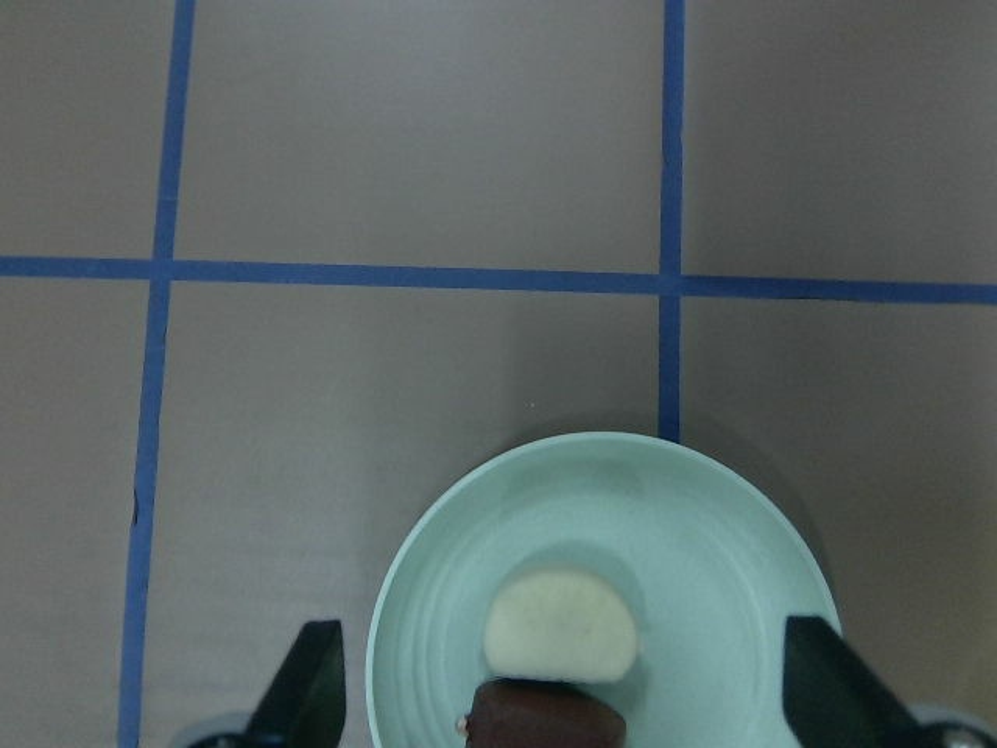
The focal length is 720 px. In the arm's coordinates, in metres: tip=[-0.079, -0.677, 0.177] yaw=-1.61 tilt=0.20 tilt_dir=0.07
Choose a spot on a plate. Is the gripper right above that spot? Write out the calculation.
Plate: pixel (711, 569)
Spot straight below the gripper: (538, 535)
Error right in the image ≈ 0.078 m
Error up in the image ≈ -0.015 m
Image right, in the arm's axes = (cos(yaw), sin(yaw)) = (cos(-1.61), sin(-1.61)) = (-0.039, -0.999)
Image up, in the arm's axes = (-sin(yaw), cos(yaw)) = (0.999, -0.039)
Move = error right · image right + error up · image up = 0.078 · (-0.039, -0.999) + (-0.015) · (0.999, -0.039) = (-0.018, -0.077) m
New position = tip + move = (-0.079, -0.677) + (-0.018, -0.077) = (-0.097, -0.754) m
Distance to move = √((-0.018)² + (-0.077)²) = 0.079 m
Lined up (within 0.02 m)? 0.079 ≥ 0.02, so no
